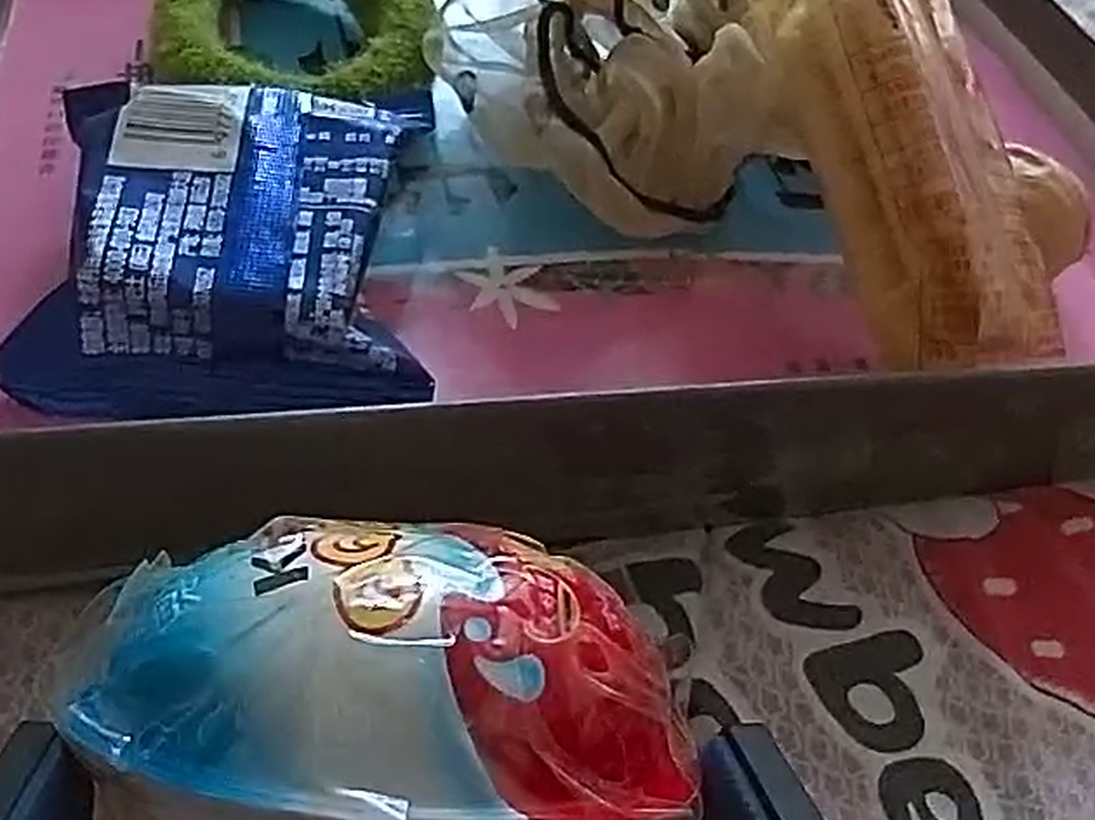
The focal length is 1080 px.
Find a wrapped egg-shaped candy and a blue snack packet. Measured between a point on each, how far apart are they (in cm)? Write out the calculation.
Wrapped egg-shaped candy: pixel (376, 747), depth: about 9.9 cm
Blue snack packet: pixel (230, 240), depth: about 16.5 cm
Difference across the image: about 6.6 cm
Depth difference = 16.5 - 9.9 = 6.6 cm
Straight-line distance = sqrt(difference across the image^2 + depth difference^2) = sqrt(6.6^2 + 6.6^2) = 9.3 cm
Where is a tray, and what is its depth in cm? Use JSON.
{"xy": [522, 466], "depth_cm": 15.2}
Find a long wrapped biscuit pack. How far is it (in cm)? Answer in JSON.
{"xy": [932, 155], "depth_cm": 16.0}
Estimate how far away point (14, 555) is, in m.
0.147
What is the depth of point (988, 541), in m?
0.175
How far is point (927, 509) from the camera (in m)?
0.179
